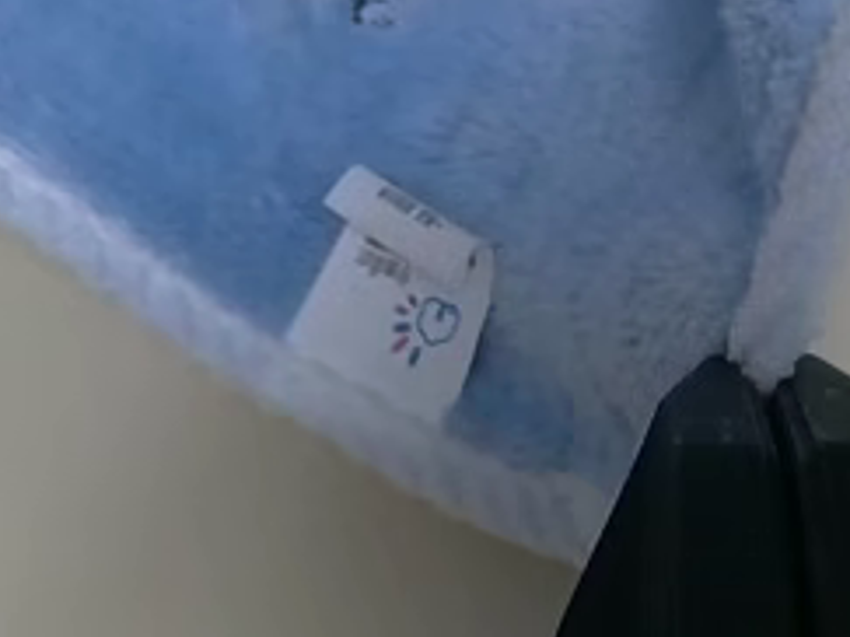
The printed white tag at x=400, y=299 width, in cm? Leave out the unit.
2.0
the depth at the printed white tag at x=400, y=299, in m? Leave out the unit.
0.151
